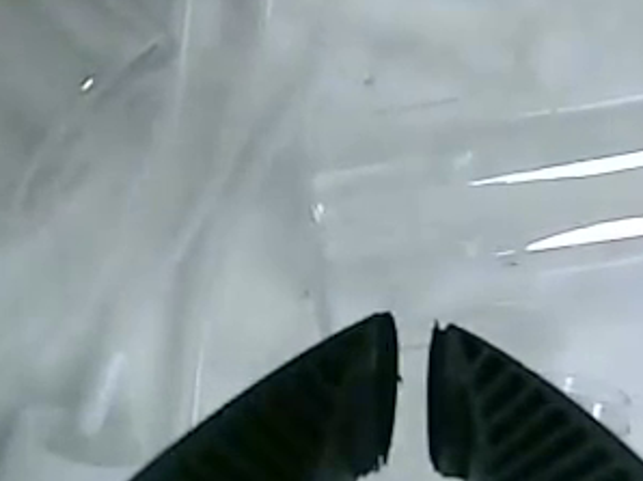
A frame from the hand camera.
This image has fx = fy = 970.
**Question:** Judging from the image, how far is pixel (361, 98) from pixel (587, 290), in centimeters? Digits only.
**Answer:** 6.1

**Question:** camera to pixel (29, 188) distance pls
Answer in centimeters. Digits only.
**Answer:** 19.6

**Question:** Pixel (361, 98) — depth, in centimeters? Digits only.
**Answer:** 19.7

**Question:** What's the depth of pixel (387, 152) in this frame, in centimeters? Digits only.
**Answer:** 19.8

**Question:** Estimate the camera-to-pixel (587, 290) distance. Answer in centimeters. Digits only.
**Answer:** 19.7

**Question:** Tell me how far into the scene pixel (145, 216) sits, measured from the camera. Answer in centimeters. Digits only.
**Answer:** 19.8

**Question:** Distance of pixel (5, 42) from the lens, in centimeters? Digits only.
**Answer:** 19.5

